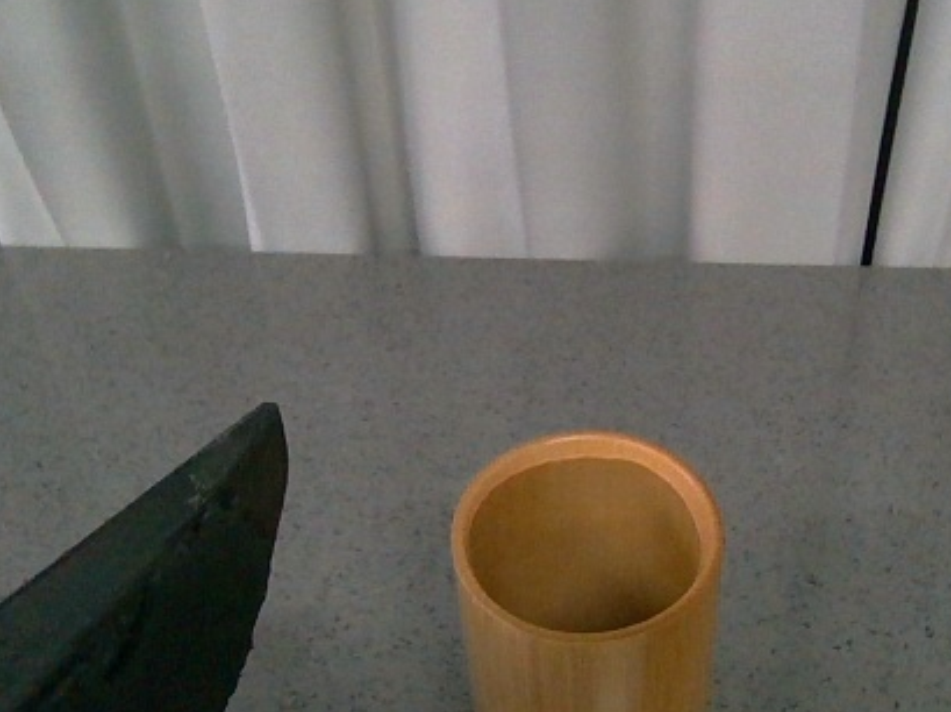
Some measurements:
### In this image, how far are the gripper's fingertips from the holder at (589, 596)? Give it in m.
Around 0.265 m, I'd say.

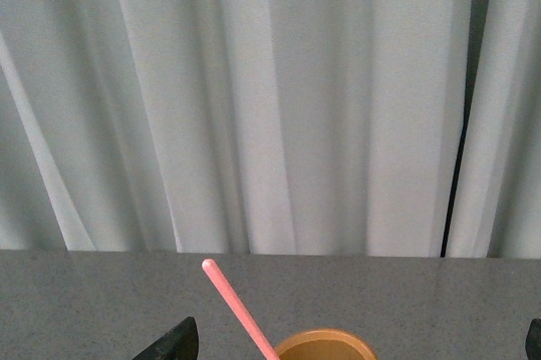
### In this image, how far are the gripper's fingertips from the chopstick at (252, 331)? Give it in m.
Around 0.176 m, I'd say.

